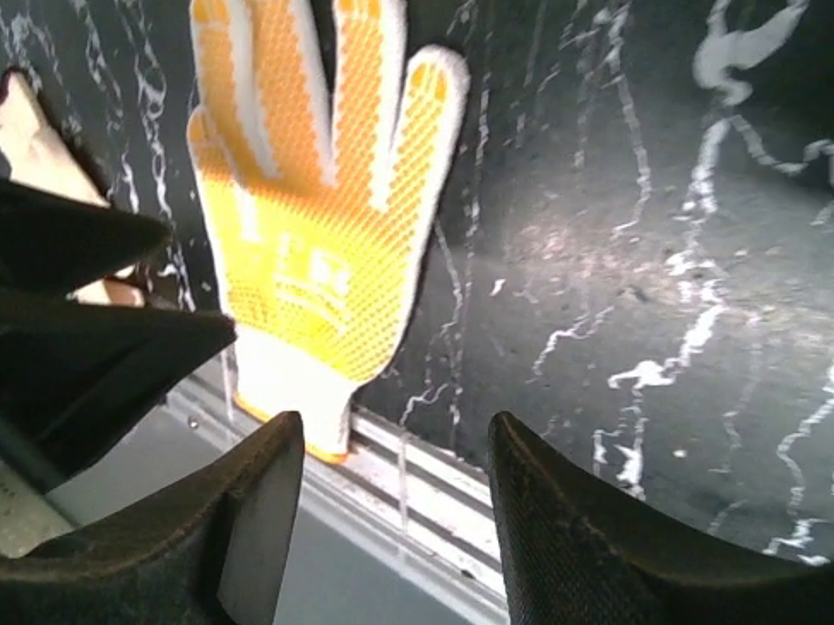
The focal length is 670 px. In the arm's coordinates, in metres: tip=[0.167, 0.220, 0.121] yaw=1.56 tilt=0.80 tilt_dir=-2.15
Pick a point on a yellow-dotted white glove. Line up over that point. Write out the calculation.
Yellow-dotted white glove: at (315, 211)
Spot straight below the gripper: (613, 287)
Error right in the image ≈ -0.136 m
Error up in the image ≈ 0.001 m
Image right, in the arm's axes = (cos(yaw), sin(yaw)) = (cos(1.56), sin(1.56)) = (0.011, 1.000)
Image up, in the arm's axes = (-sin(yaw), cos(yaw)) = (-1.000, 0.011)
Move = error right * image right + error up * image up = -0.136 * (0.011, 1.000) + 0.001 * (-1.000, 0.011) = (-0.002, -0.136) m
Target = tip + move = (0.167, 0.220) + (-0.002, -0.136) = (0.165, 0.084) m
Length of the move = sqrt((-0.002)^2 + (-0.136)^2) = 0.136 m
Lined up before moving (within 0.02 m)? 0.136 >= 0.02, so no
